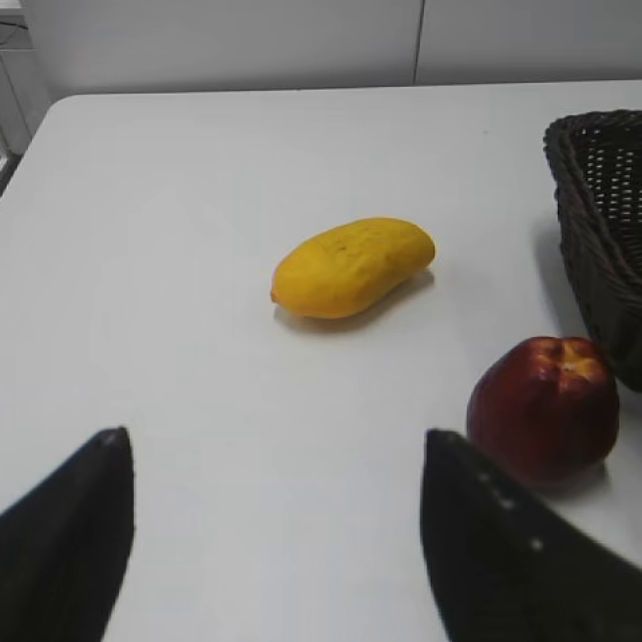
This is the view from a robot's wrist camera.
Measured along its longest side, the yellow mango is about 11.7 cm.
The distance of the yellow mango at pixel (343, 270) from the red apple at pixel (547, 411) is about 15.5 cm.
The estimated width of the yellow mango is 6.2 cm.
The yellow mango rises 5.1 cm from the work surface.
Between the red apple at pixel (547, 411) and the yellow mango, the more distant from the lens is the yellow mango.
